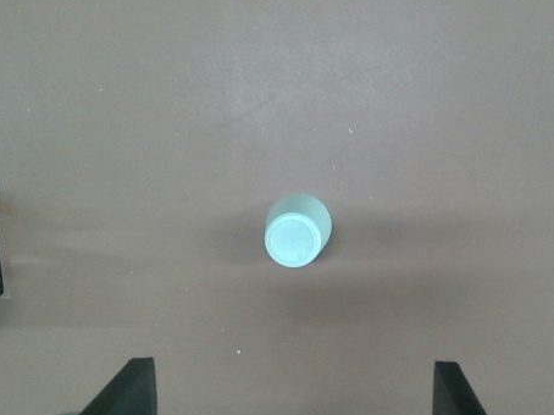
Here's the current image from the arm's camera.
[INFO] measured fingertip distance to the light blue cup at (299, 220): 0.307 meters
